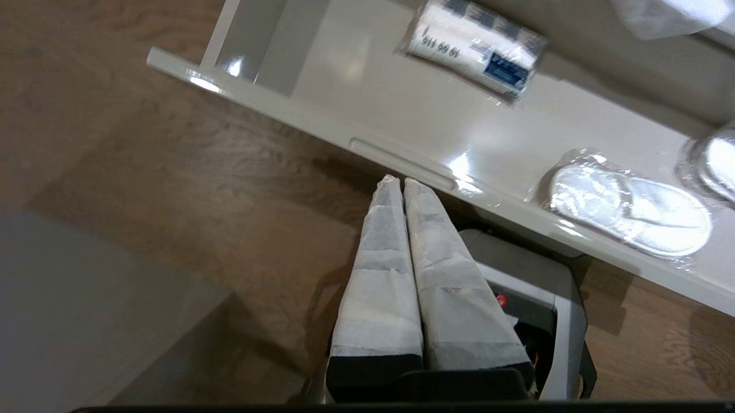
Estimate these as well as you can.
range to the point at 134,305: 708 millimetres
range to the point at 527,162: 603 millimetres
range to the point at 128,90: 929 millimetres
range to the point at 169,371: 662 millimetres
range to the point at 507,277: 759 millimetres
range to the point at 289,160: 965 millimetres
